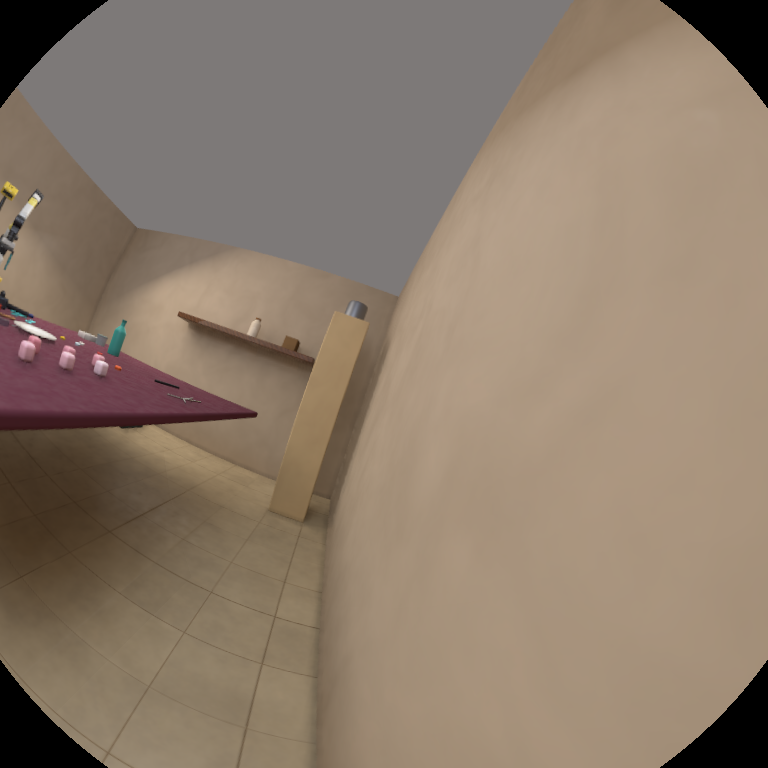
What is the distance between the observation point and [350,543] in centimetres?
96.2

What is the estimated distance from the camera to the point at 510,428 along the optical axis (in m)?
0.303

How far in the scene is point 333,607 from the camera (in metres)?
0.816

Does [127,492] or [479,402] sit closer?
[479,402]

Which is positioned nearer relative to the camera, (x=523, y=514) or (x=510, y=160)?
(x=523, y=514)

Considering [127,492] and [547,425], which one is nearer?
[547,425]

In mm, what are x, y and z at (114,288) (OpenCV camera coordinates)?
(-3857, -1367, 2608)

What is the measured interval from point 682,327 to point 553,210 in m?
0.305

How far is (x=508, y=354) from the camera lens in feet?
1.192

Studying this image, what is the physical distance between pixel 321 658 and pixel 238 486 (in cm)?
187.7

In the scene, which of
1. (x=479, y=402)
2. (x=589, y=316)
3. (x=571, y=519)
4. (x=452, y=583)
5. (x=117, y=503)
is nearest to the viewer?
(x=571, y=519)

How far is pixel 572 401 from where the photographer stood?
0.216m

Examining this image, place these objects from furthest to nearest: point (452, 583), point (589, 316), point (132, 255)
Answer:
point (132, 255) > point (452, 583) > point (589, 316)

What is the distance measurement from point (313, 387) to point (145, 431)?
2073 millimetres

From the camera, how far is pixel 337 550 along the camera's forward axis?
1199 mm

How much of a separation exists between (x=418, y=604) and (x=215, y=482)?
7.681 feet

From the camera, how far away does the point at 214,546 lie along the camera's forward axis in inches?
47.01

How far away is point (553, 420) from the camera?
0.234 m

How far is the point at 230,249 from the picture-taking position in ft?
9.619

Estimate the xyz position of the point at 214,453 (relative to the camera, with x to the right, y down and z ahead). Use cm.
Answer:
(-187.9, 77.1, 271.2)

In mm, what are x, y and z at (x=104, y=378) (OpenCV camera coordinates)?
(-1127, -22, 755)

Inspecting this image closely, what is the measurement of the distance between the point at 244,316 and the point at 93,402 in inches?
104.87

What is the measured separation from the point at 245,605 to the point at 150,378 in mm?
1344
